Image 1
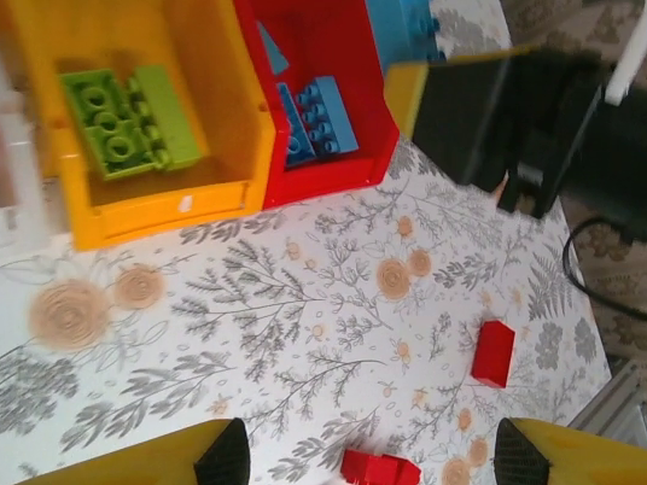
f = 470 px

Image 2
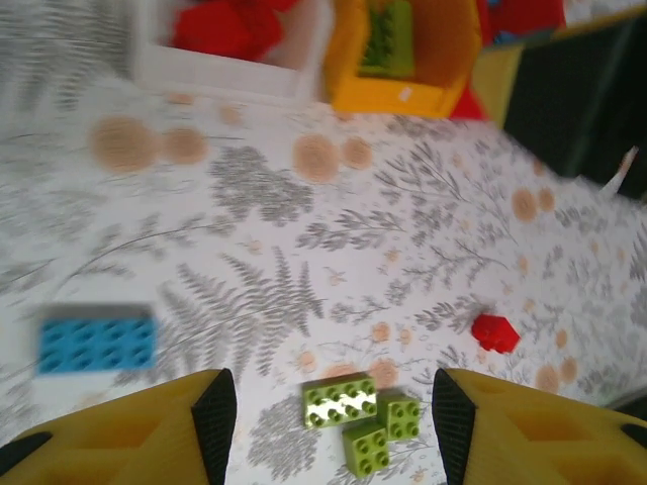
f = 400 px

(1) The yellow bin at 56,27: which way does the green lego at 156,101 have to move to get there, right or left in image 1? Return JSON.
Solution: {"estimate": "left"}
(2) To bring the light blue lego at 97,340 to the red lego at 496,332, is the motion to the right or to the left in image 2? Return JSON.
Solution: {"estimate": "right"}
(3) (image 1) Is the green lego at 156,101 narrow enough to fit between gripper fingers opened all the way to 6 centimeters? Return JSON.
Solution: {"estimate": true}
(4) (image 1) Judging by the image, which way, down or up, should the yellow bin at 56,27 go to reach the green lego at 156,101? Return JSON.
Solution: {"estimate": "down"}
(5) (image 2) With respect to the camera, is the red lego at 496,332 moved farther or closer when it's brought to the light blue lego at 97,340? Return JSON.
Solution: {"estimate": "closer"}
